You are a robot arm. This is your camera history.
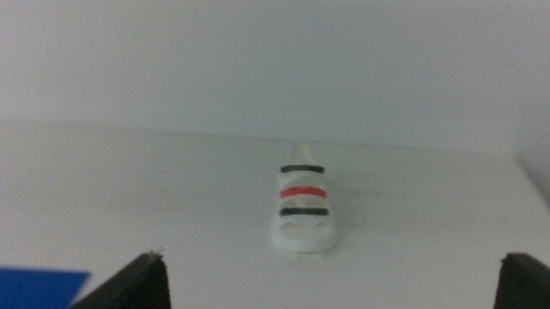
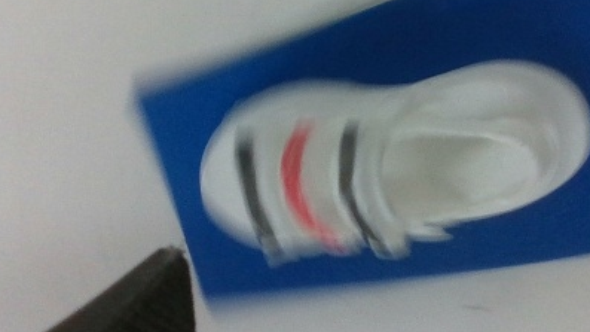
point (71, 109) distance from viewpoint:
26.6 centimetres
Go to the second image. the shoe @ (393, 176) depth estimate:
21.0 centimetres
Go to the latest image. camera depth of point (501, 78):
19.9 centimetres
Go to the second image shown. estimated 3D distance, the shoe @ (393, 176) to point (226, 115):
6.7 centimetres
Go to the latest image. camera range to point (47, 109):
26.9 centimetres
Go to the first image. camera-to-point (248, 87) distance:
63.2 centimetres
